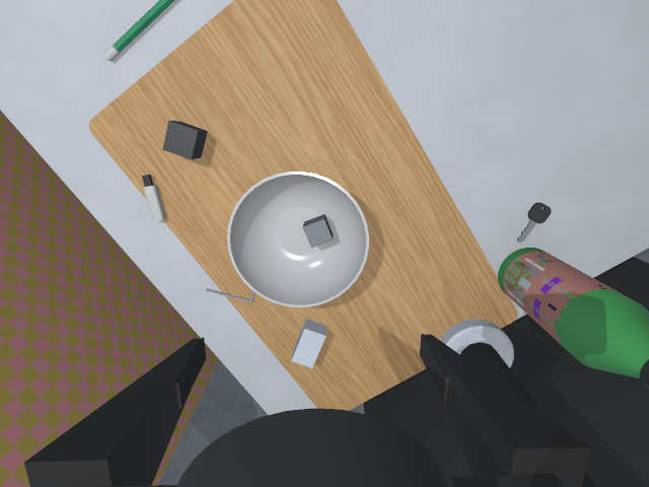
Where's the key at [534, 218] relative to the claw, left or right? Right
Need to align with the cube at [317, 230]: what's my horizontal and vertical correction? Right: 0.005 m; up: 0.002 m
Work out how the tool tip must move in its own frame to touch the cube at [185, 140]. Left: 0.128 m; up: 0.096 m; forward: 0.234 m
